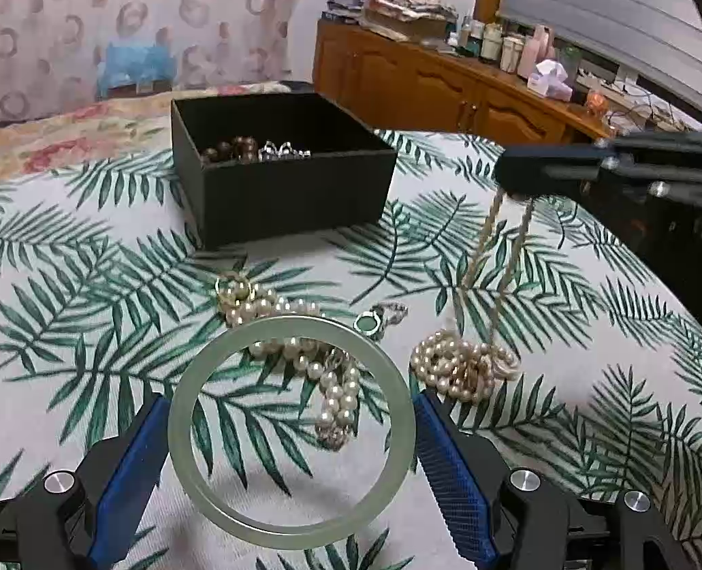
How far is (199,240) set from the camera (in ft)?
0.817

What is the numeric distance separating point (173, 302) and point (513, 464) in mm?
191

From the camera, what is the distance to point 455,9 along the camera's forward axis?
1.614 m

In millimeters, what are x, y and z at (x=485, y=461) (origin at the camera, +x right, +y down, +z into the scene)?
(31, 39, 84)

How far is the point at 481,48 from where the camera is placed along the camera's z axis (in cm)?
159.7

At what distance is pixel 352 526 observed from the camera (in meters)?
0.106

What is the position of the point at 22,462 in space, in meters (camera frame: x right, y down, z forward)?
(-0.133, 0.075, 0.122)

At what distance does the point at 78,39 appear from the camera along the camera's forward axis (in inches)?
54.25

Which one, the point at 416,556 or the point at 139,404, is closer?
the point at 416,556

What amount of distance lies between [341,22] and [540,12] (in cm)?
102.3

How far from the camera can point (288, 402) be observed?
7.07 inches

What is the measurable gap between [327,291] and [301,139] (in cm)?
17.6

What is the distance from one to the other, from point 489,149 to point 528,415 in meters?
0.373

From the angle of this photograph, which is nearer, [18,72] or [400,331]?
[400,331]

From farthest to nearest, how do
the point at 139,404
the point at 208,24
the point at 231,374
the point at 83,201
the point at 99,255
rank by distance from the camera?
1. the point at 208,24
2. the point at 83,201
3. the point at 99,255
4. the point at 231,374
5. the point at 139,404

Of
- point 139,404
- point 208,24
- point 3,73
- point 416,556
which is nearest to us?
point 416,556

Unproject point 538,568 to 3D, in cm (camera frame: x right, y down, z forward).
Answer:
(3.2, 4.5, 5.1)

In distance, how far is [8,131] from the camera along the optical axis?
0.920 meters

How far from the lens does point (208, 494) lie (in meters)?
0.101

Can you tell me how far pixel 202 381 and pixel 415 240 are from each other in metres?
0.205

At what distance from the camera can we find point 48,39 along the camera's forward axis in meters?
1.276

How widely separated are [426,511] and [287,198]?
186 millimetres

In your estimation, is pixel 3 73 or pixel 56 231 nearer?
pixel 56 231
